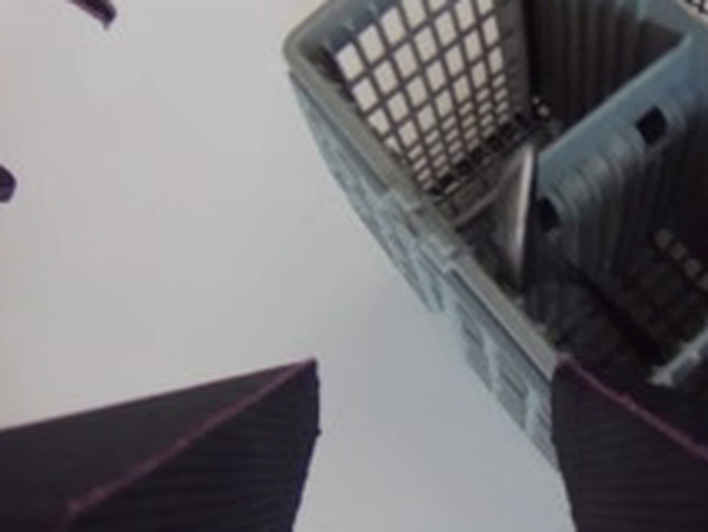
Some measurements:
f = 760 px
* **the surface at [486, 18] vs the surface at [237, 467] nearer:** The surface at [237, 467].
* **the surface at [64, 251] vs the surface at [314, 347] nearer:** The surface at [314, 347].
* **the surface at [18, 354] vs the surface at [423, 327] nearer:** The surface at [423, 327].
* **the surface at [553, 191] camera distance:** 6.5 inches.
